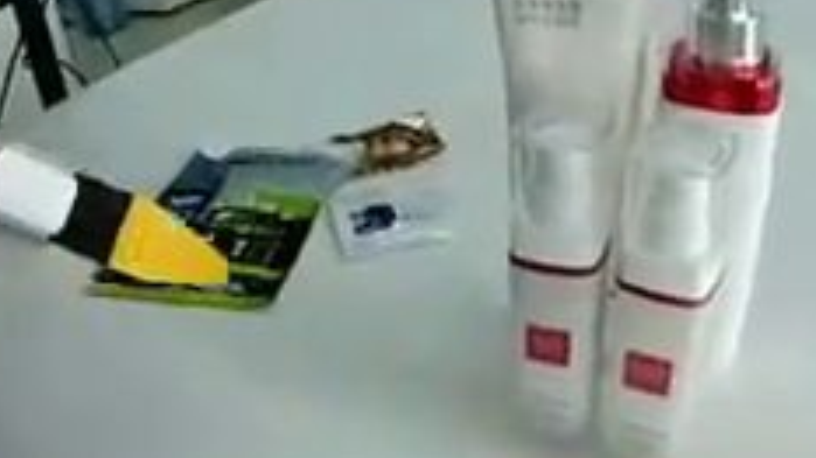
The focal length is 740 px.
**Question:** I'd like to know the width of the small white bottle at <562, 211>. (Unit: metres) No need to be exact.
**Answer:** Approximately 0.03 m.

